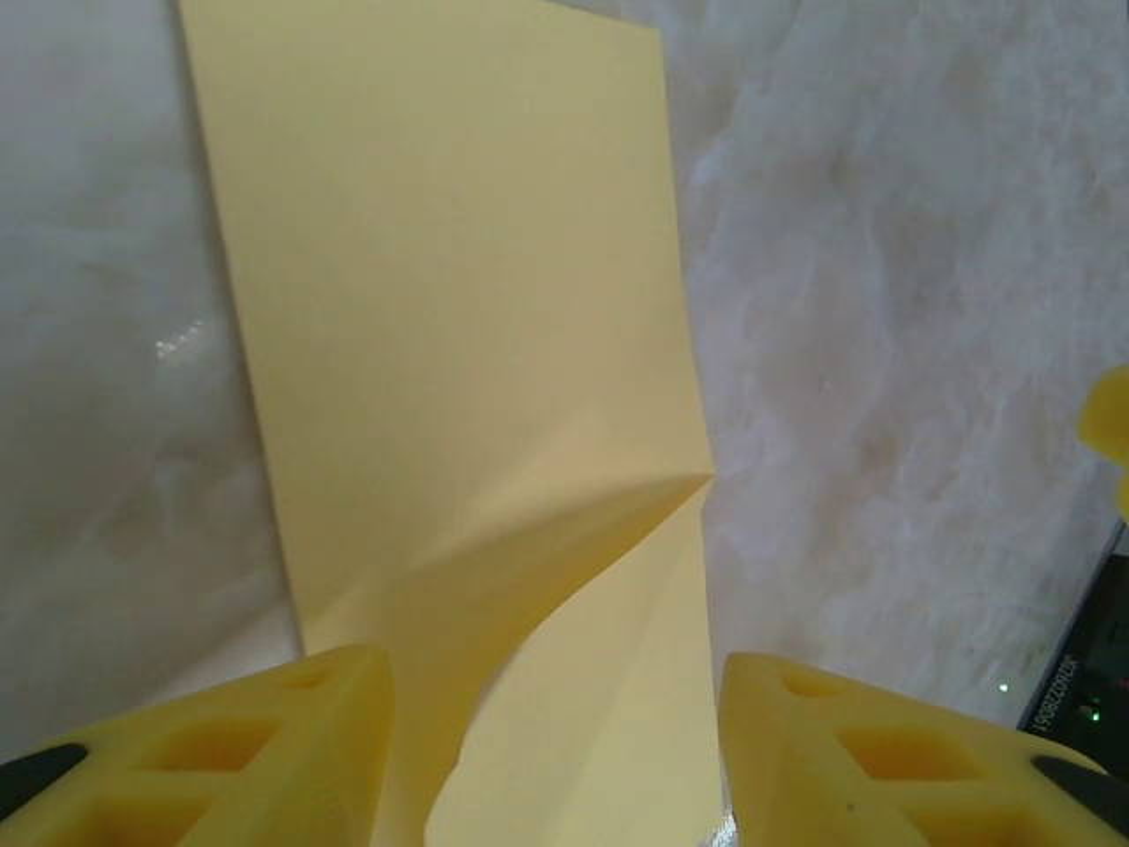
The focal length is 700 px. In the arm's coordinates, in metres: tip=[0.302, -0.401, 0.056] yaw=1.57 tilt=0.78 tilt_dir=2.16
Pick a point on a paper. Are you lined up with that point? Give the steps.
Paper: at (445, 194)
Where the gripper would land, going straight down: (423, 612)
Error right in the image: about 0.004 m
Error up in the image: about 0.073 m
Image right, in the arm's axes = (cos(yaw), sin(yaw)) = (cos(1.57), sin(1.57)) = (0.001, 1.000)
Image up, in the arm's axes = (-sin(yaw), cos(yaw)) = (-1.000, 0.001)
Move = error right * image right + error up * image up = 0.004 * (0.001, 1.000) + 0.073 * (-1.000, 0.001) = (-0.073, 0.004) m
Target = tip + move = (0.302, -0.401) + (-0.073, 0.004) = (0.229, -0.397) m
Length of the move = sqrt((-0.073)^2 + 0.004^2) = 0.073 m
Lined up (within 0.02 m)? 0.073 >= 0.02, so no
